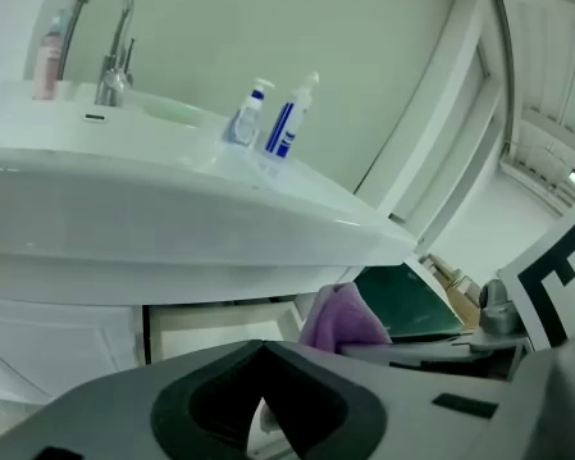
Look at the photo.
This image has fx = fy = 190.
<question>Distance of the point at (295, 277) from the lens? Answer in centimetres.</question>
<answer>24.1 centimetres.</answer>
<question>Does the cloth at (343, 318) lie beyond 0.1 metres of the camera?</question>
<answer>yes</answer>
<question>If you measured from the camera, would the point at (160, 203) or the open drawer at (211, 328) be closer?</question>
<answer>Going with the point at (160, 203).</answer>
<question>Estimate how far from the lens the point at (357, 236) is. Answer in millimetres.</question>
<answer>Looks like 171 millimetres.</answer>
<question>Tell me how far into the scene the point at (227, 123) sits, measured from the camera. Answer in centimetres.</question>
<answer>The camera is 45.4 centimetres from the point at (227, 123).</answer>
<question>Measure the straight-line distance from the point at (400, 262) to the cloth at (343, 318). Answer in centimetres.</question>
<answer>Straight line: 20.0 centimetres.</answer>
